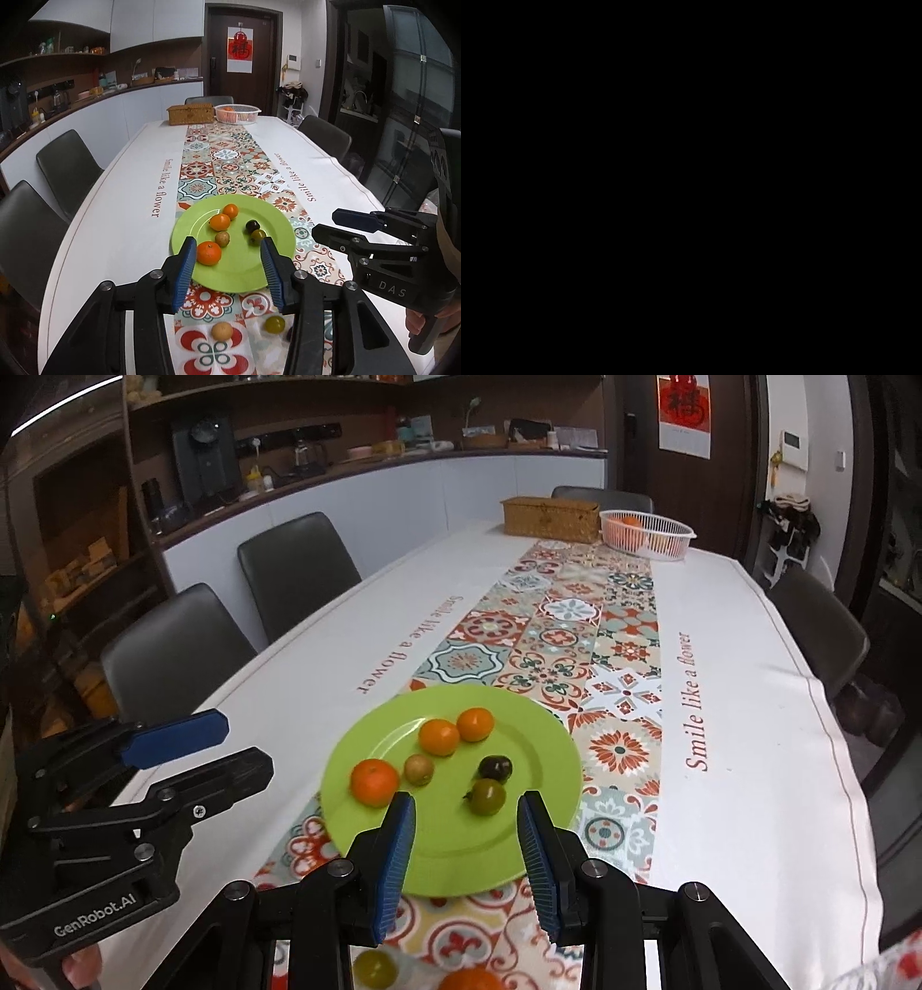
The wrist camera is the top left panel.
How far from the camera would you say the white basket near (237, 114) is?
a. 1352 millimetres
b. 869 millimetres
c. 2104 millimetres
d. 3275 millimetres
b

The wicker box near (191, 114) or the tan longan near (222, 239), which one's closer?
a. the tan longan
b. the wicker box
a

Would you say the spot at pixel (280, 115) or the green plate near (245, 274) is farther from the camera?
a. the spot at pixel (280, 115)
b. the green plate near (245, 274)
a

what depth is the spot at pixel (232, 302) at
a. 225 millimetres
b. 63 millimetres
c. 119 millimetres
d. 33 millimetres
a

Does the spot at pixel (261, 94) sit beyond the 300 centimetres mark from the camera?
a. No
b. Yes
a

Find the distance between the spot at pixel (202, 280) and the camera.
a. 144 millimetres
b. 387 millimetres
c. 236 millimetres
c

